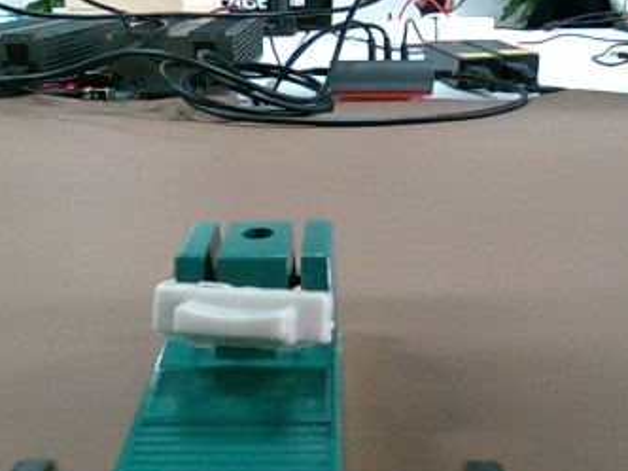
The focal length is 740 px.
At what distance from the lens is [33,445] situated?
19.6 cm

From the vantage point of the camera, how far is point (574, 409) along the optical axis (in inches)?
8.08

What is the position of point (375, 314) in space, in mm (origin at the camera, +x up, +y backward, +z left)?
(-28, -262, -22)

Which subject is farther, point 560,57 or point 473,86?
point 560,57

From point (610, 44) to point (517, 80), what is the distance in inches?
15.96

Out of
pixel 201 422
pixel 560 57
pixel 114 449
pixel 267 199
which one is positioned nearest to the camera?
pixel 201 422

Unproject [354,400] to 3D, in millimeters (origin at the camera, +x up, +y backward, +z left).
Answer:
(-48, -213, -12)

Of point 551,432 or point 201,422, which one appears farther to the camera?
point 551,432

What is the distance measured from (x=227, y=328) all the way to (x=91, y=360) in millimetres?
104

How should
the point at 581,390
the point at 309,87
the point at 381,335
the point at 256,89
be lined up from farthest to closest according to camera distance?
the point at 309,87, the point at 256,89, the point at 381,335, the point at 581,390

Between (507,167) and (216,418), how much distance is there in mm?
320

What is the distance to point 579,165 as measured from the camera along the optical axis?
0.433 m

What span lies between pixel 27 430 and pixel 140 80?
0.503m

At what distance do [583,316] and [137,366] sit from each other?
0.503 feet

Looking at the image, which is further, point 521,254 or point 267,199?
point 267,199

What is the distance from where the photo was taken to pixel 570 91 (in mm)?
645

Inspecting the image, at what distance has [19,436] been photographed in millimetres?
201

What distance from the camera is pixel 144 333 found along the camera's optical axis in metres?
0.254

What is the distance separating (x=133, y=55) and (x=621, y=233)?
0.469m

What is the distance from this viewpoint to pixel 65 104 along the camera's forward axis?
63.6 centimetres

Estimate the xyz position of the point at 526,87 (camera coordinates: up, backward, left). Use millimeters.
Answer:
(132, -654, -191)

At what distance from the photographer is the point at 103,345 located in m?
0.246

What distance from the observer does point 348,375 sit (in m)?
0.225
